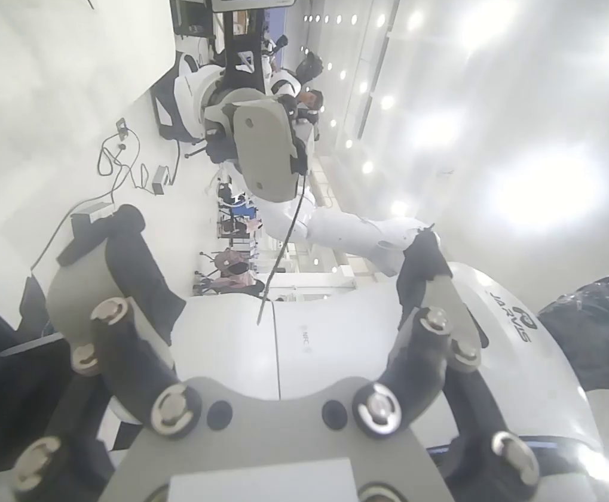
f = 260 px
Please tell me the depth of point <39, 91> as seen from the camera. (in metres) Answer in JSON.
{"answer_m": 0.196}
closest to cam between point <412, 274> and point <97, 68>? Answer in JSON.
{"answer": "point <412, 274>"}
Hey, which is nearer the camera, point <507, 116> or point <600, 385>? Answer in JSON.
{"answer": "point <600, 385>"}
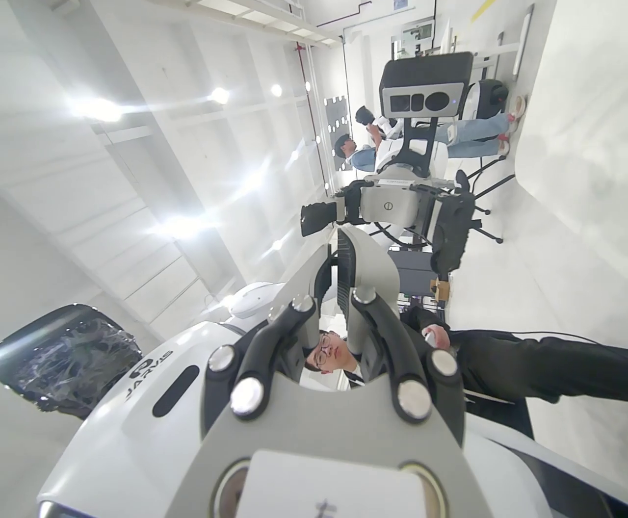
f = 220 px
Please tell me the depth of point <441, 216> as seen from the camera. (in metres) Answer in JSON.
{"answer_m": 0.175}
closest to cam between point <192, 451> and point <155, 310>? Answer in JSON.
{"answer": "point <192, 451>"}
Hey, which is nearer the camera, point <93, 456> or point <166, 60>? Answer in JSON.
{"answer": "point <93, 456>"}
